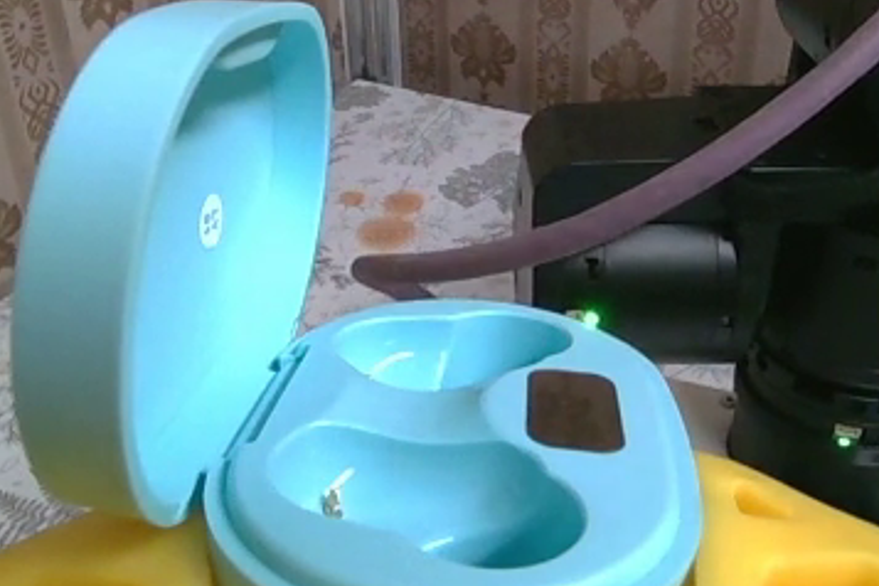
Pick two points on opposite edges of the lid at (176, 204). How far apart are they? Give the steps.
Real span ≈ 3.7 cm
Edge pixels: (109, 511), (222, 1)
Span in the image = √((222 − 109)² + (511 − 1)²) = 522 px
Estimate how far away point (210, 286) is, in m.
0.09
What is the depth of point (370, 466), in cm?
8.0
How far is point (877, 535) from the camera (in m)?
0.07
